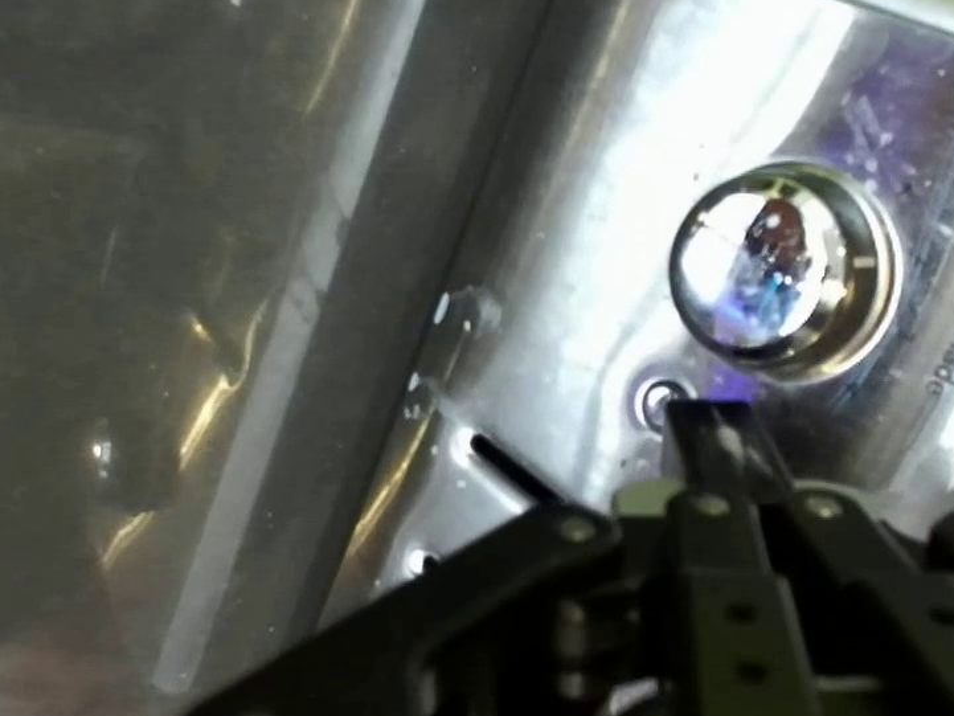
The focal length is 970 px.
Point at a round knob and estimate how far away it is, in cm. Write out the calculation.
Location: (783, 283)
Opposite edges: (674, 245), (897, 288)
Span in the image = sqrt((897 - 674)^2 + (288 - 245)^2) = 227 px
Actual span ≈ 3.9 cm
Depth = focal length * actual span / span in the image = 970 * 3.9 / 227 = 16.7 cm
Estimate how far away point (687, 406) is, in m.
0.164
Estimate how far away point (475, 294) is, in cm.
22.6
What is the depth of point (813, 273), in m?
0.164
